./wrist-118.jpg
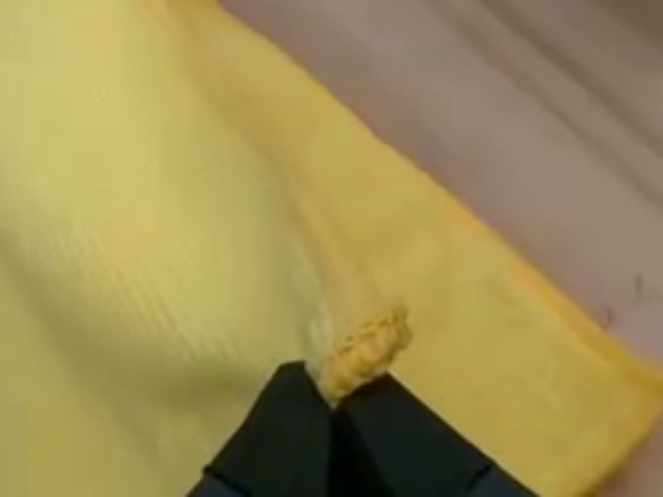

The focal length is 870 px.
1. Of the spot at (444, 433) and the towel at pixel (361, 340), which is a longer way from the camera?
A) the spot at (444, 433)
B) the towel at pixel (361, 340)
B) the towel at pixel (361, 340)
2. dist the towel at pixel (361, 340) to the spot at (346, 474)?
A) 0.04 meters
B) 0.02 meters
B) 0.02 meters
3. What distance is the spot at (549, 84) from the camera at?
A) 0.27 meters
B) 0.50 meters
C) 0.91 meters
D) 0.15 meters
A) 0.27 meters
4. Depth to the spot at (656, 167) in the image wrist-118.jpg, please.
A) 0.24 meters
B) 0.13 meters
A) 0.24 meters
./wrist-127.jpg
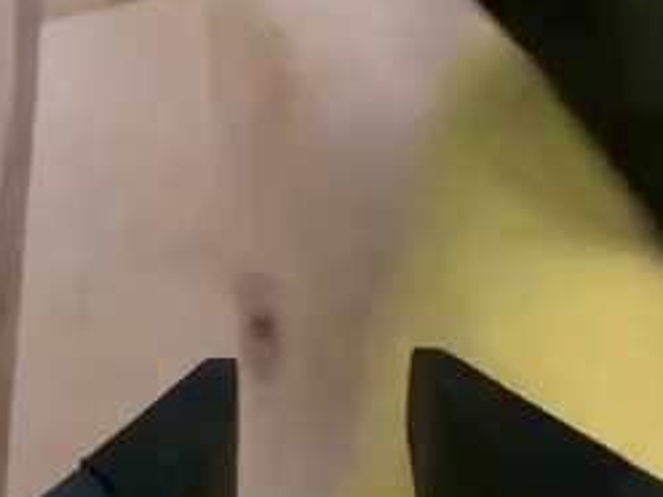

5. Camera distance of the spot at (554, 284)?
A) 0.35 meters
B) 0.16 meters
B) 0.16 meters
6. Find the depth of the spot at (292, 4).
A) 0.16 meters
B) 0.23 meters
B) 0.23 meters
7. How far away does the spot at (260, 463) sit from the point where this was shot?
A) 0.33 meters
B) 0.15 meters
B) 0.15 meters
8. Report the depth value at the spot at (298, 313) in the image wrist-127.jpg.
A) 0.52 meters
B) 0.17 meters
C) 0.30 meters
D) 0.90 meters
B) 0.17 meters
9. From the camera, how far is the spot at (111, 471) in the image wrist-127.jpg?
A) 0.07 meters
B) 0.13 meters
A) 0.07 meters
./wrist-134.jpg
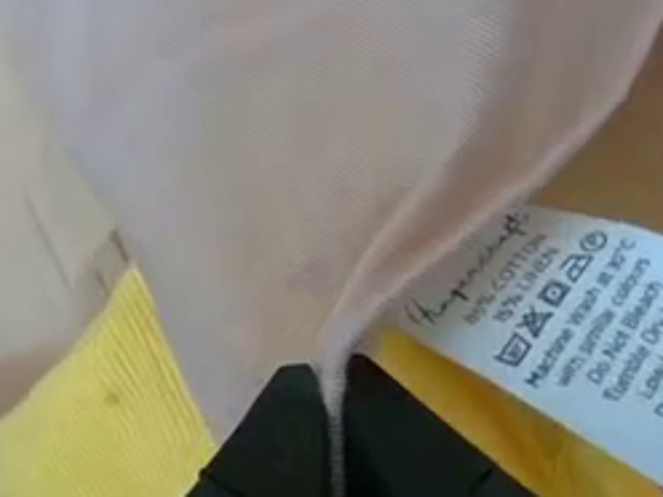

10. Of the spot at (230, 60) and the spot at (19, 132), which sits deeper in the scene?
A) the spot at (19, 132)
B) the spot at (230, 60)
A) the spot at (19, 132)
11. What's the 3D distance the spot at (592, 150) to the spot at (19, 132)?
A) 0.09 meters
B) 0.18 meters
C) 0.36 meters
B) 0.18 meters
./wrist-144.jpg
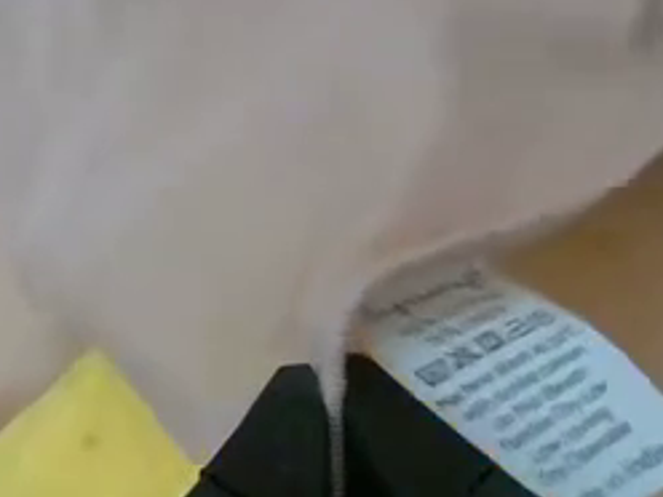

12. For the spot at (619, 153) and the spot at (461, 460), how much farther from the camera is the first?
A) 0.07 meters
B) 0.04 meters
A) 0.07 meters
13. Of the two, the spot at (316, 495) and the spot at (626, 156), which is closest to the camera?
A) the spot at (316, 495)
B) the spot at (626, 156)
A) the spot at (316, 495)
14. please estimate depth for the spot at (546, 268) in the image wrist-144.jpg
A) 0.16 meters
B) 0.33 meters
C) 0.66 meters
A) 0.16 meters
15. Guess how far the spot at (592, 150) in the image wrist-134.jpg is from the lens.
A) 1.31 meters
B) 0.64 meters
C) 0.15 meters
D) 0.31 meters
C) 0.15 meters
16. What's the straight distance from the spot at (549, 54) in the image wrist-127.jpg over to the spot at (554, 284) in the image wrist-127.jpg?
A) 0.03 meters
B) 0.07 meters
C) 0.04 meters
C) 0.04 meters
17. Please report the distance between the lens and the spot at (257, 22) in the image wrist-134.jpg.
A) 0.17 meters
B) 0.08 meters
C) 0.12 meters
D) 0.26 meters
A) 0.17 meters
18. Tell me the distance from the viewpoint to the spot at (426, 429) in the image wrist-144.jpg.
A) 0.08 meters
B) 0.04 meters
A) 0.08 meters
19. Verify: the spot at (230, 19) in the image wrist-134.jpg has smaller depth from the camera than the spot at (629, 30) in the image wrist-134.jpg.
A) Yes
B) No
B) No
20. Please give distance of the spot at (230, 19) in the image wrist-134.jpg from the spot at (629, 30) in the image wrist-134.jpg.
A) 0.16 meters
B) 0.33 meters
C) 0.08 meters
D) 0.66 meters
C) 0.08 meters
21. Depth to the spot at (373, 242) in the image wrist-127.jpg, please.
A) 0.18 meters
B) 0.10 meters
A) 0.18 meters
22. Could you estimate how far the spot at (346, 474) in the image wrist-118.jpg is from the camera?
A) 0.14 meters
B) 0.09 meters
B) 0.09 meters
